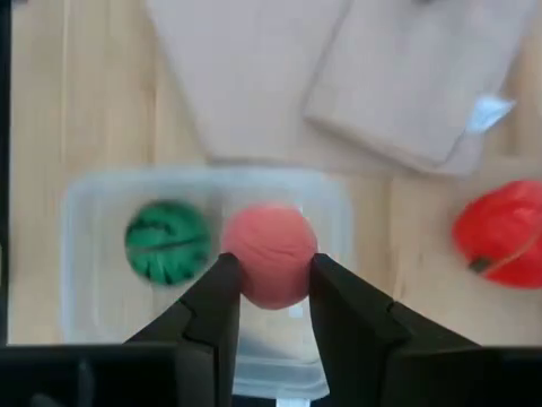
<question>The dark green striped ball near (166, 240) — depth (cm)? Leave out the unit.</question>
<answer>22.6</answer>
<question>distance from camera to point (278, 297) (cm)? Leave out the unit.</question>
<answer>10.4</answer>
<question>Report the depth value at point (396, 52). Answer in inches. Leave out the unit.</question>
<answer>10.2</answer>
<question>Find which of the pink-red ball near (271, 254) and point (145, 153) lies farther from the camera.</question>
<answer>point (145, 153)</answer>
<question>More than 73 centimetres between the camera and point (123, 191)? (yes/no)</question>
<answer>No</answer>
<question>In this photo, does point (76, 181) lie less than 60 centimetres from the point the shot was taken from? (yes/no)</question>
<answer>Yes</answer>
